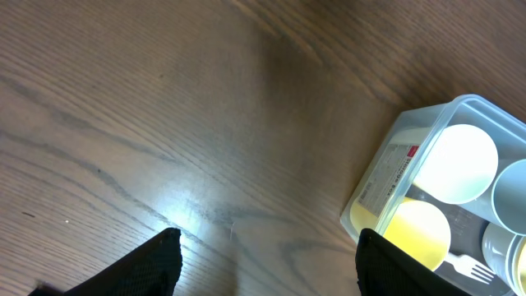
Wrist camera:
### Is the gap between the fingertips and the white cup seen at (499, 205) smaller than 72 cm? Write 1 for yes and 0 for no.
1

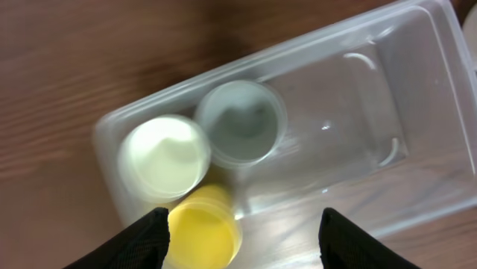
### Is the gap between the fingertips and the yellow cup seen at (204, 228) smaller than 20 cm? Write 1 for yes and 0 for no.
1

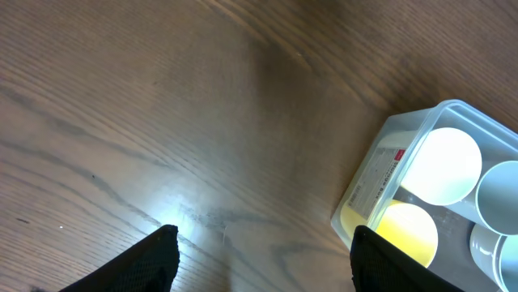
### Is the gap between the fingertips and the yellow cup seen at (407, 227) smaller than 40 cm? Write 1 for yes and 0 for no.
1

